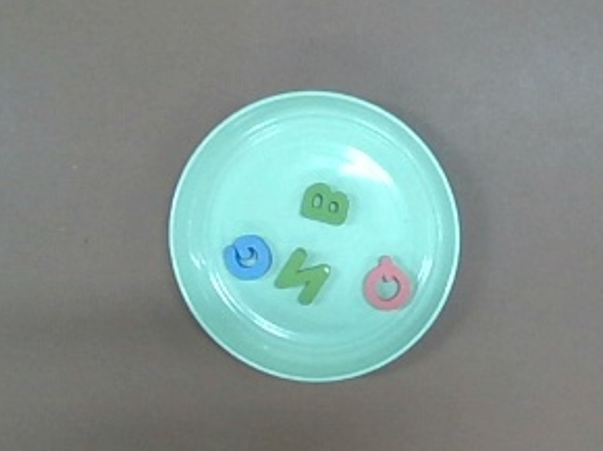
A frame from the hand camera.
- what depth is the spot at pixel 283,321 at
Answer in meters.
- 0.582 meters
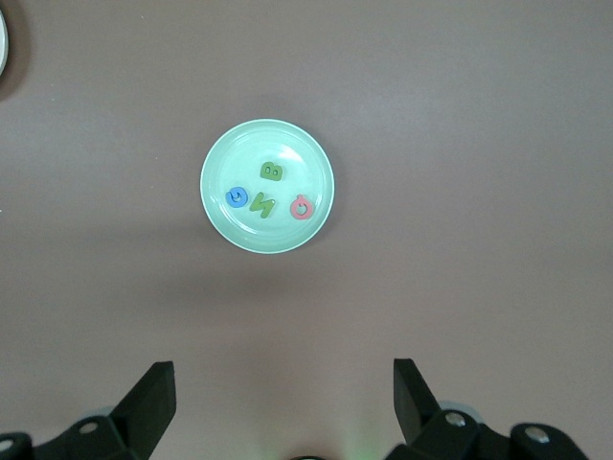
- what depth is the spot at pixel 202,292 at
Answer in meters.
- 0.608 meters
